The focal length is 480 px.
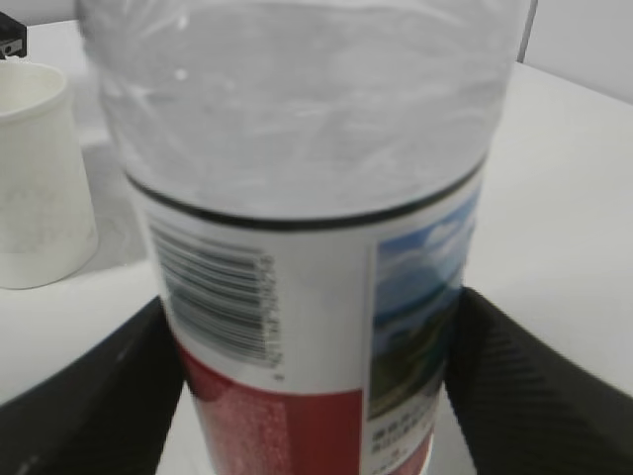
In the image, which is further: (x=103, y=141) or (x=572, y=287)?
(x=103, y=141)

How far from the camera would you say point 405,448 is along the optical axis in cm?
10.6

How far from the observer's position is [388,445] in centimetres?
10.2

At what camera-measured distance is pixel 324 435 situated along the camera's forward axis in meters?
0.092

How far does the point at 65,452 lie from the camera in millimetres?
64

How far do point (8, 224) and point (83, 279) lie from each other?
0.126 feet

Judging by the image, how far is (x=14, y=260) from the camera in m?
0.213

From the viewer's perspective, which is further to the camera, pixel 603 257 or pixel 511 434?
pixel 603 257

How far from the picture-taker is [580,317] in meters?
0.191

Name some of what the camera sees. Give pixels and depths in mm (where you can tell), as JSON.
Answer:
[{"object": "cup", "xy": [35, 177], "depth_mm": 210}, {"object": "bottle", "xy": [298, 247]}]

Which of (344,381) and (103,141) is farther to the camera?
(103,141)

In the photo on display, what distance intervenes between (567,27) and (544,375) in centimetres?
43.2

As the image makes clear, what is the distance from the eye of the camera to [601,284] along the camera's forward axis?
206mm

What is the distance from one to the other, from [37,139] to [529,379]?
205 mm

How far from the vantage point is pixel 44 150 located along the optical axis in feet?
0.684

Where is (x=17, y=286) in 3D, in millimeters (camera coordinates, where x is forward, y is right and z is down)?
(215, -132, 29)

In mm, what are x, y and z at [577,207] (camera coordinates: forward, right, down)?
(255, 135, -7)

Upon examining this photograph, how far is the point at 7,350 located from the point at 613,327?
9.11 inches
